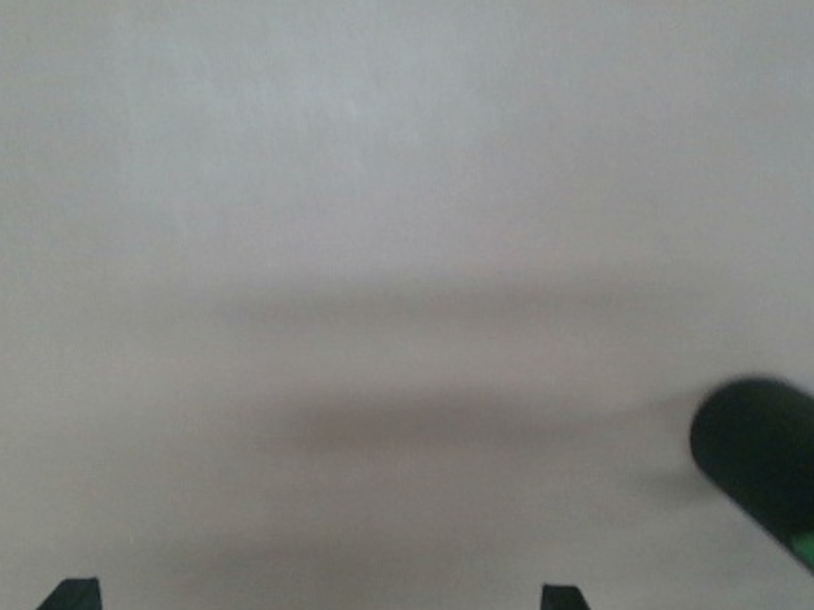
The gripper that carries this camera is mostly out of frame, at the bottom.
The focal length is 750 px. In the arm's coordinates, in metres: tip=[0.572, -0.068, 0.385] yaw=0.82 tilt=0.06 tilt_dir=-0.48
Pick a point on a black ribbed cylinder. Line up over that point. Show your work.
Black ribbed cylinder: at (807, 468)
Spot straight below the gripper: (349, 320)
Offset right in the picture ~ 0.271 m
Offset up in the picture ~ -0.072 m
Picture right, in the arm's axes = (cos(yaw), sin(yaw)) = (cos(0.82), sin(0.82)) = (0.682, 0.731)
Picture up, in the arm's axes = (-sin(yaw), cos(yaw)) = (-0.731, 0.682)
Move = offset right * picture right + offset up * picture up = 0.271 * (0.682, 0.731) + (-0.072) * (-0.731, 0.682) = (0.237, 0.149) m
Goal = tip + move = (0.572, -0.068) + (0.237, 0.149) = (0.809, 0.081) m
Distance to move = sqrt(0.237**2 + 0.149**2) = 0.280 m
Already lined up (within 0.02 m)? 0.280 >= 0.02, so no
